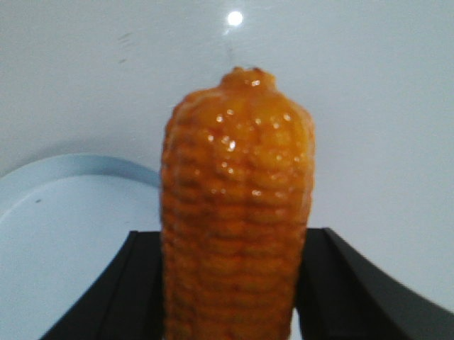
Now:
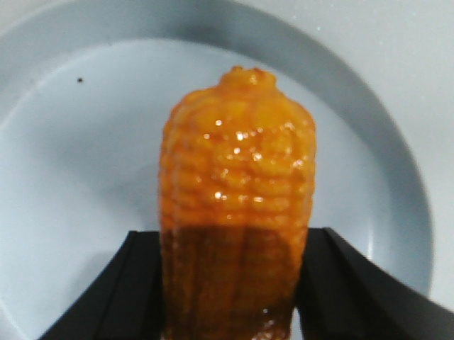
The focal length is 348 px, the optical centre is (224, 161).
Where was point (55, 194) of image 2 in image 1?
[12, 270]
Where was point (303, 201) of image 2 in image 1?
moved
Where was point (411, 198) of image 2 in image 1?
hidden
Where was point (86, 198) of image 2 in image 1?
[32, 270]
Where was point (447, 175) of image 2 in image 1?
hidden
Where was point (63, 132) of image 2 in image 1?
[19, 230]
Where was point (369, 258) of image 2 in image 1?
hidden
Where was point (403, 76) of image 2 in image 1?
hidden
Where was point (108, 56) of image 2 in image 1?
[47, 183]
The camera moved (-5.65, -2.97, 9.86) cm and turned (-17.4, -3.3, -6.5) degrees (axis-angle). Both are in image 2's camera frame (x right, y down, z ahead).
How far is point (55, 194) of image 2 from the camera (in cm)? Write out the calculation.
Match in image 1: (12, 270)
Lens distortion: small
Without the rotation = (12, 270) rotated by (17.4, 3.3, 6.5) degrees = (41, 138)
Shift in y = 138 − 194 = -56 px
Pixels from centre = 138 − 161 = -23 px
Depth = (focal length × move down − pixels from centre × move ahead) / shift = (348 × (-2.97) − (-23) × 9.86) / (-56) = (-1033.56 − (-226.78)) / (-56) = -806.78 / (-56) = 14.4 cm
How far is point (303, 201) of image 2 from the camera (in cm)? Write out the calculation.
Match in image 1: it moved, so can't triangulate
Estimated depth ≈ 8.7 cm
